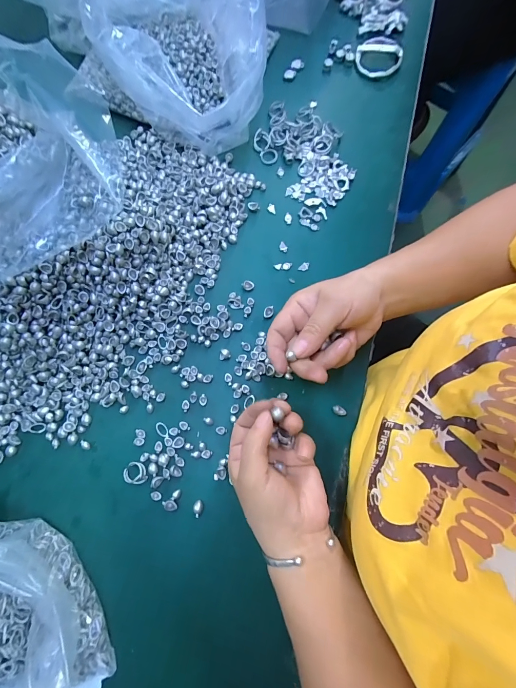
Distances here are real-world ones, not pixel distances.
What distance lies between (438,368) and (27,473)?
0.373 m

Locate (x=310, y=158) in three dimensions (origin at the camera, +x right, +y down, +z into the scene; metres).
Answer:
(0.060, -0.223, 0.403)

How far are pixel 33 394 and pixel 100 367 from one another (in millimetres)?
72

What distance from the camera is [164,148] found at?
398mm

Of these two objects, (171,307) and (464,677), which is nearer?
(464,677)

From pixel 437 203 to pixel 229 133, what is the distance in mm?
1083

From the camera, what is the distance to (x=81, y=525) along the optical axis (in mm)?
269

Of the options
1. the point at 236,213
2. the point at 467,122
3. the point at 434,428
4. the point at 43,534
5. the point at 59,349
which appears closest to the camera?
the point at 434,428

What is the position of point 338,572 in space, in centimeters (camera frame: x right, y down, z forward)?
(5.7, 16.6, 22.0)

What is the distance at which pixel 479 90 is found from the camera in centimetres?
87.2

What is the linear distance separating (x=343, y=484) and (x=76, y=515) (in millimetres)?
260

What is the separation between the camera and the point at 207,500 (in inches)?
11.38

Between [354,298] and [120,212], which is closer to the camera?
[354,298]

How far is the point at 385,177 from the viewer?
407 mm

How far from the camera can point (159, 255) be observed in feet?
1.119

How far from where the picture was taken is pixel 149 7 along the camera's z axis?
379 mm

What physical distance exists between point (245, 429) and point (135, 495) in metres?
0.132

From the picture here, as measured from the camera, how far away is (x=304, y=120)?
1.363 ft

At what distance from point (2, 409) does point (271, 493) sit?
0.277 m

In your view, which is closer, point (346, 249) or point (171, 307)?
point (171, 307)

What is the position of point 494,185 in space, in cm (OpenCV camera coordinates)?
(94.4, -63.1, 141.3)

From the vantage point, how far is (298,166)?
0.404 m

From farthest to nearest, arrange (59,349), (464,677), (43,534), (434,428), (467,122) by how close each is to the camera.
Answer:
1. (467,122)
2. (59,349)
3. (43,534)
4. (434,428)
5. (464,677)
